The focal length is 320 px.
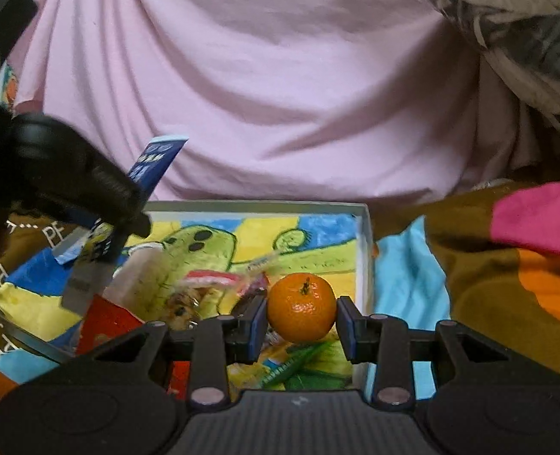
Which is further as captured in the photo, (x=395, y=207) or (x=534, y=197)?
(x=395, y=207)

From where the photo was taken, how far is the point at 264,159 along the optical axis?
404 mm

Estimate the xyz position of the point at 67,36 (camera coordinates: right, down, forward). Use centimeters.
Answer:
(-41.6, -36.2, 42.3)

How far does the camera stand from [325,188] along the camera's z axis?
0.38 m

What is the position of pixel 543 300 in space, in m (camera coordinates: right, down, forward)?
(0.174, 0.049, 0.153)

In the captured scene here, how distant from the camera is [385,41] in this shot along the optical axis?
1.248ft

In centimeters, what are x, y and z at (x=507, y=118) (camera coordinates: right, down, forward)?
(30.9, -15.2, 33.5)

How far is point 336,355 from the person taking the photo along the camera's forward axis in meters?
0.19

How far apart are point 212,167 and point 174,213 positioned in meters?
0.08

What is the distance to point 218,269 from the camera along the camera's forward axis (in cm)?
30.4

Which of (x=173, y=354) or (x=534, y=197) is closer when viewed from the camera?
(x=173, y=354)

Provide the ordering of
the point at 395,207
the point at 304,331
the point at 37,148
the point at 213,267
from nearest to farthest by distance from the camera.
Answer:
the point at 37,148, the point at 304,331, the point at 213,267, the point at 395,207

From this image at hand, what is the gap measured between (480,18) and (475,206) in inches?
7.79

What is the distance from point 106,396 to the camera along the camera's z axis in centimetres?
5.1

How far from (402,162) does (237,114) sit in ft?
0.76

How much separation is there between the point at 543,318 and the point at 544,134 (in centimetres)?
34.2

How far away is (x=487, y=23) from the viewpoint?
0.22 meters

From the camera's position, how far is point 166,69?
17.30 inches

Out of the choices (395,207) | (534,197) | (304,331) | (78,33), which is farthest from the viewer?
(78,33)

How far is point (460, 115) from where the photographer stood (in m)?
0.38

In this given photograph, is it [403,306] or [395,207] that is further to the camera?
[395,207]

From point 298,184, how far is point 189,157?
155mm

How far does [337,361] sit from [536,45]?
32.8 cm
